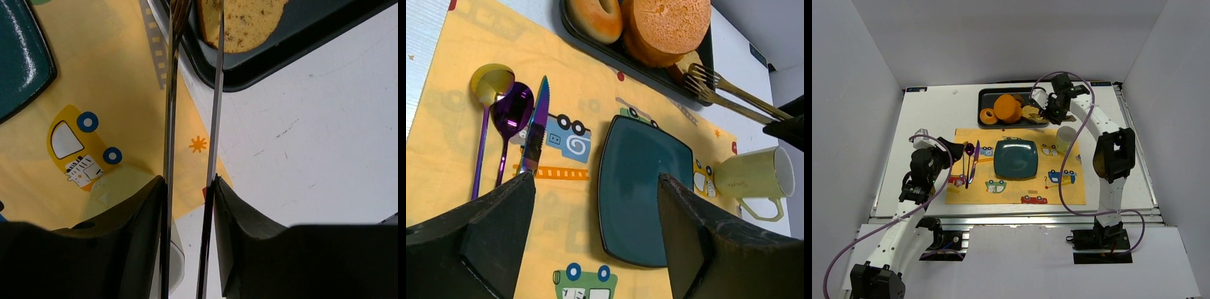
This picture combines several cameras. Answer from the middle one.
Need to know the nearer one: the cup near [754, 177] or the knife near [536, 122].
Should be the knife.
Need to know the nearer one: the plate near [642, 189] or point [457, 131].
Should be point [457, 131].
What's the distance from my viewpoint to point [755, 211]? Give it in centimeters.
Close to 63.2 cm.
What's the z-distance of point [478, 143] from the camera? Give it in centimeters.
The depth is 28.4 cm.
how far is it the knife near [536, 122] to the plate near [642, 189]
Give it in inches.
Best guess: 6.5 in.
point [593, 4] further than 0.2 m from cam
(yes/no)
yes
